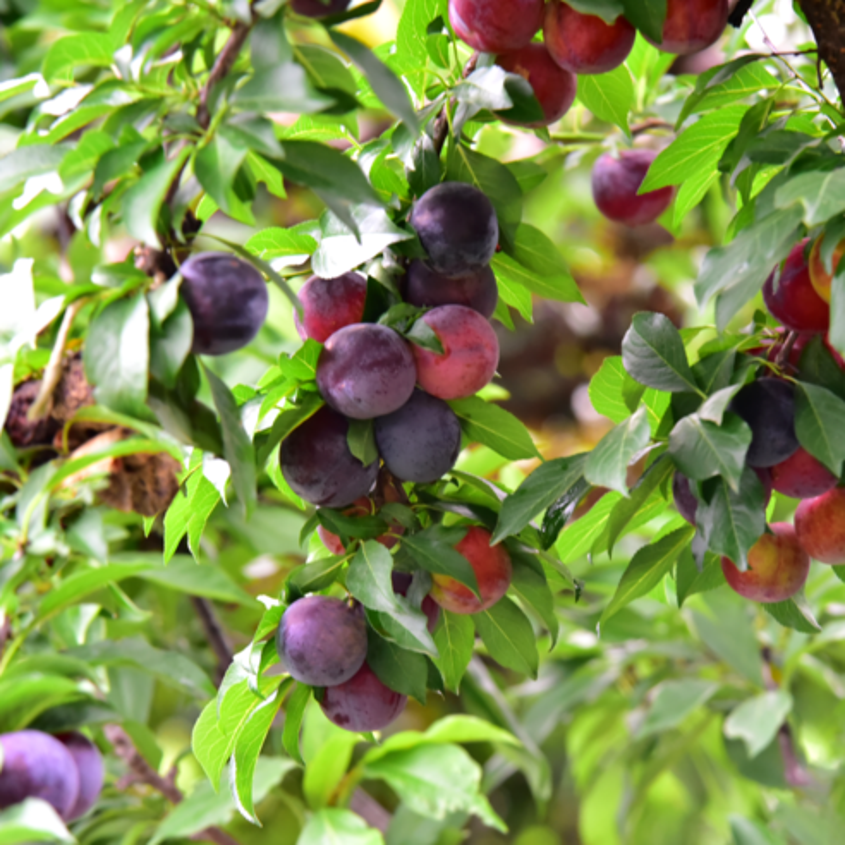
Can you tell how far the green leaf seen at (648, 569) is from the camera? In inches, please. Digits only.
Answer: 29.9
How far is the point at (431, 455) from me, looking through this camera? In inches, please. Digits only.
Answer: 28.4
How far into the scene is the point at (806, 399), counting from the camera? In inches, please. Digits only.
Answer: 27.4
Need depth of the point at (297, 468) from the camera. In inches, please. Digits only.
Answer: 28.3
